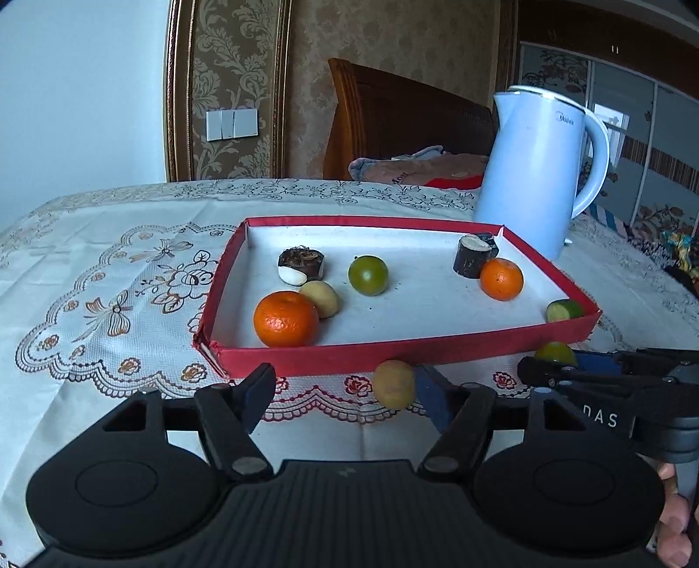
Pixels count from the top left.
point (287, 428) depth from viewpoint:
169 mm
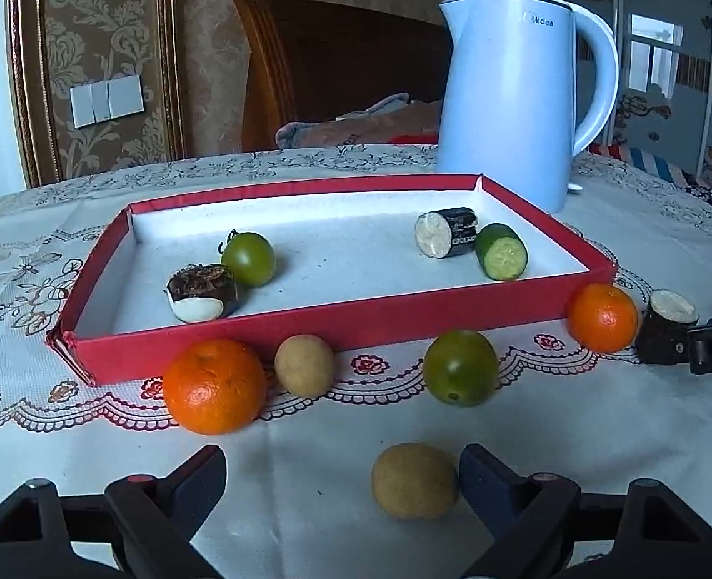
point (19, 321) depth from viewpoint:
259 mm
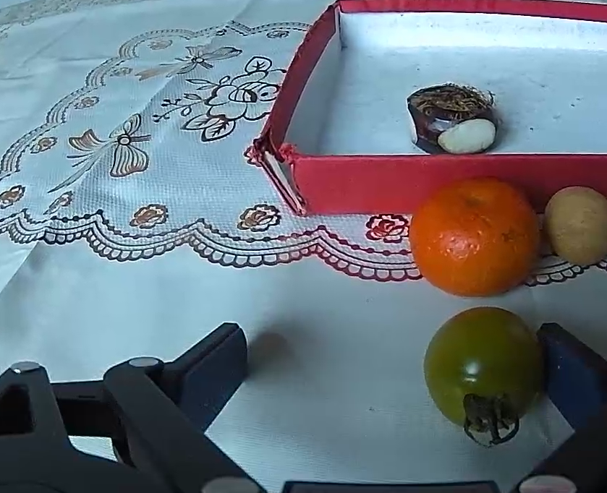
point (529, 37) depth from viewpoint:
325 mm
